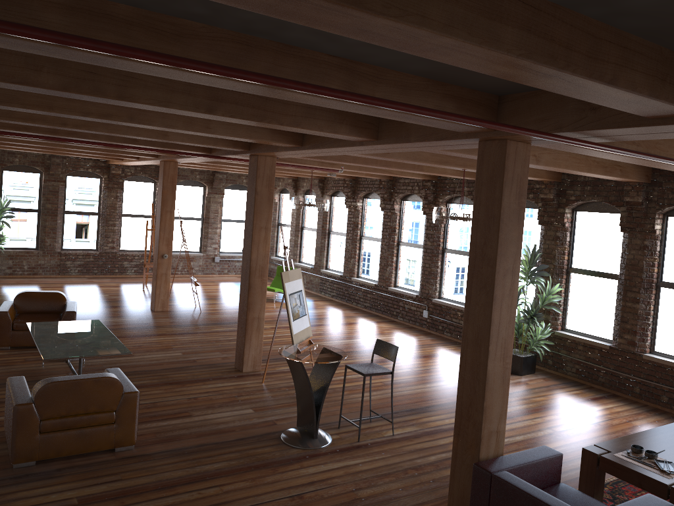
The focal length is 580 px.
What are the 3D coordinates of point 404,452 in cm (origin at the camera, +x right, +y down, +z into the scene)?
(69, 232, 597)

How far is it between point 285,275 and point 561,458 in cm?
391

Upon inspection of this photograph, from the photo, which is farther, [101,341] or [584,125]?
[101,341]

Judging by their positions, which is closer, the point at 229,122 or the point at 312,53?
the point at 312,53

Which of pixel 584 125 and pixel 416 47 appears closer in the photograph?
pixel 416 47

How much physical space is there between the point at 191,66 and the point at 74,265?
14.6 metres

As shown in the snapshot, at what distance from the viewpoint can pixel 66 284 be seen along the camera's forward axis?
1434 cm

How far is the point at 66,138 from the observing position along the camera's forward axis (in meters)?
8.33

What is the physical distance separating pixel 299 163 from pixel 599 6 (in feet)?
26.0

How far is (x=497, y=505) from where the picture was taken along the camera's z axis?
4.24m

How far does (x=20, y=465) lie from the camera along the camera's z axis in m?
5.05

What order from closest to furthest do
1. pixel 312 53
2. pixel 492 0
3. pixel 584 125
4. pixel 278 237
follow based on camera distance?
pixel 492 0
pixel 312 53
pixel 584 125
pixel 278 237

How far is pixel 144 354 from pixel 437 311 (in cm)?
582

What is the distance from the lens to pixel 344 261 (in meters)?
14.7

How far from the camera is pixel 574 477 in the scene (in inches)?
224

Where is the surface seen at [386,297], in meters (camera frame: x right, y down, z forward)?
(1.13, 1.62, 13.25)

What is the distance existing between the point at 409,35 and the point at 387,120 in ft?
11.1

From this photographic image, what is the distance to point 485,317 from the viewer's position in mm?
4566

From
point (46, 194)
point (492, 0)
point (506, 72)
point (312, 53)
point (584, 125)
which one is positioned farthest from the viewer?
point (46, 194)

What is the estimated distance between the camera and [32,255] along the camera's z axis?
1497cm

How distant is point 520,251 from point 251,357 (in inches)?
191

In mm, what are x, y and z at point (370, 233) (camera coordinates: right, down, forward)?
(824, 183, 14178)

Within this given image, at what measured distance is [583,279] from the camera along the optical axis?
9.34m
